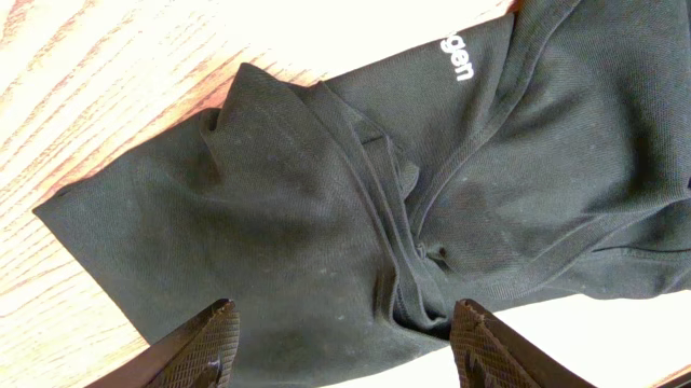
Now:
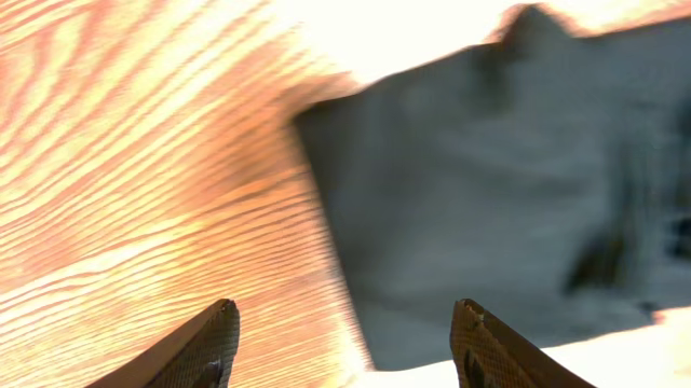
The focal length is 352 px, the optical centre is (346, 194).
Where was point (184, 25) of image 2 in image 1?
[43, 52]
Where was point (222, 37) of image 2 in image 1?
[88, 61]
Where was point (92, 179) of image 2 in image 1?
out of view
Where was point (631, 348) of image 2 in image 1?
[562, 318]
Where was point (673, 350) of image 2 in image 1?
[600, 314]
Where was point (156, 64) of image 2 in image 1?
[21, 95]
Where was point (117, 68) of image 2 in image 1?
out of view
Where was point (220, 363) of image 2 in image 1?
on the gripper
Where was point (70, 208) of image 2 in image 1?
out of view
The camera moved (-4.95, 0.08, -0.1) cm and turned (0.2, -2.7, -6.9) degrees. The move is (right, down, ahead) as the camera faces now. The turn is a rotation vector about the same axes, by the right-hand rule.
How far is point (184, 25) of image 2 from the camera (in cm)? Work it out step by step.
Match in image 1: (43, 52)
Lens distortion: small
With the camera's turn undone = (43, 52) rotated by (-0.2, 2.7, 6.9) degrees = (89, 26)
Shift in x = 89 - 184 = -95 px
Pixels from centre = 89 - 346 = -257 px
Depth = (focal length * move right - pixels from centre * move ahead) / shift = (352 * (-4.95) - (-257) * (-0.1)) / (-95) = (-1742.4 - 25.7) / (-95) = -1768.1 / (-95) = 18.6 cm
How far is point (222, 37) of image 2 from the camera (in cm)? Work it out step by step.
Match in image 1: (88, 61)
Lens distortion: small
With the camera's turn undone = (88, 61) rotated by (-0.2, 2.7, 6.9) degrees = (130, 38)
Shift in x = 130 - 222 = -92 px
Pixels from centre = 130 - 346 = -216 px
Depth = (focal length * move right - pixels from centre * move ahead) / shift = (352 * (-4.95) - (-216) * (-0.1)) / (-92) = (-1742.4 - 21.6) / (-92) = -1764 / (-92) = 19.2 cm
